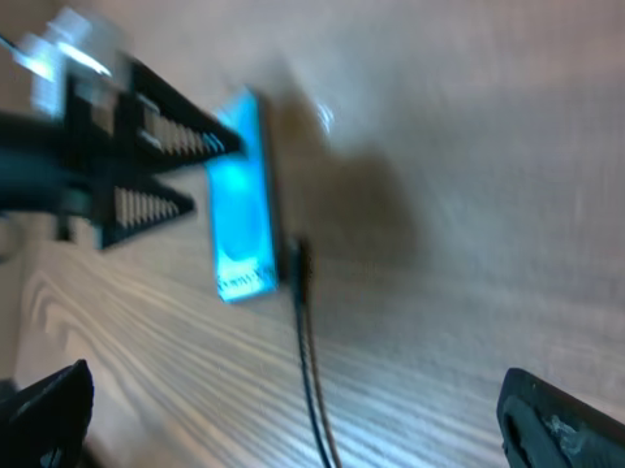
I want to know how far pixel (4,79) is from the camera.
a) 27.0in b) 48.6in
a
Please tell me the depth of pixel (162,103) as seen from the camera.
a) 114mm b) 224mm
b
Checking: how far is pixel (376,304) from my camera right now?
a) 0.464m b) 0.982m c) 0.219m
c
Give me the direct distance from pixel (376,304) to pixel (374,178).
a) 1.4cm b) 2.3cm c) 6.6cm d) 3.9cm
c
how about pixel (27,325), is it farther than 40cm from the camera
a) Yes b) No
a
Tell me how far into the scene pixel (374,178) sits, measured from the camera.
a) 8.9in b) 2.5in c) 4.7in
a
